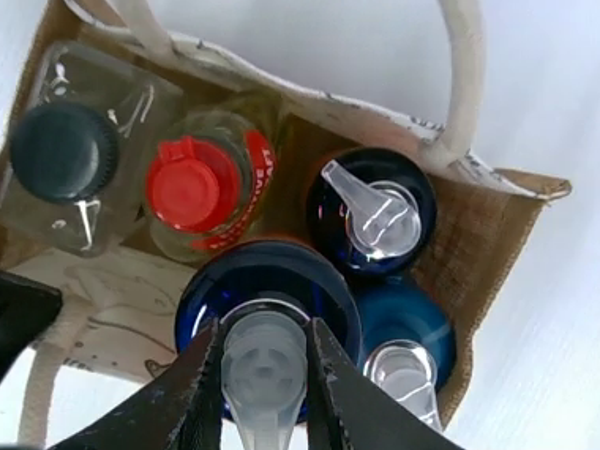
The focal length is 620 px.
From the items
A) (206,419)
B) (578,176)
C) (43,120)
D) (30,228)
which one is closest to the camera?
(206,419)

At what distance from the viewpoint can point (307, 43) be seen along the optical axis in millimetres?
379

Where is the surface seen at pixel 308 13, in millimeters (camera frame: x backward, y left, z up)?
(-377, -5, 128)

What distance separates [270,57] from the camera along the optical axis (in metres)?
0.380

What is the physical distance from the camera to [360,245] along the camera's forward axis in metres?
0.217

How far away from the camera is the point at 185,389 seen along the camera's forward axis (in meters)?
0.098

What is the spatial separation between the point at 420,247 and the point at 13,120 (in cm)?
16.0

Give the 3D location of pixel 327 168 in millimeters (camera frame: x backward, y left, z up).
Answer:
(-221, -10, 20)

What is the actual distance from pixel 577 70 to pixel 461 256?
188mm

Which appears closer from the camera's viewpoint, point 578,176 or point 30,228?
point 30,228

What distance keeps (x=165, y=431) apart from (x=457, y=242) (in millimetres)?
221

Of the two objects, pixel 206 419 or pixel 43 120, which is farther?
pixel 43 120

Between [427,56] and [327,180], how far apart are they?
0.650ft

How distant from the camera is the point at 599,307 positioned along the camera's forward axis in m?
0.411

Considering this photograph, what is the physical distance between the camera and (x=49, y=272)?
27.3 centimetres

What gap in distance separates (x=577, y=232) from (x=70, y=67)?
325mm

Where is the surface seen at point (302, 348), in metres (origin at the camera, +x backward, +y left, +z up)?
(-0.138, 0.000, -0.028)

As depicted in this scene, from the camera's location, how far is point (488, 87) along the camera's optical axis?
0.388 metres

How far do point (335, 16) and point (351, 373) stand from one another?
0.311m

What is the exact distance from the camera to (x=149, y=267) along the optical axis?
0.348m

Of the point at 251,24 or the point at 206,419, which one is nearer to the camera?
the point at 206,419

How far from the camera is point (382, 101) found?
0.387 m

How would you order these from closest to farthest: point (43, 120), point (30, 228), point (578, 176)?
point (43, 120) < point (30, 228) < point (578, 176)
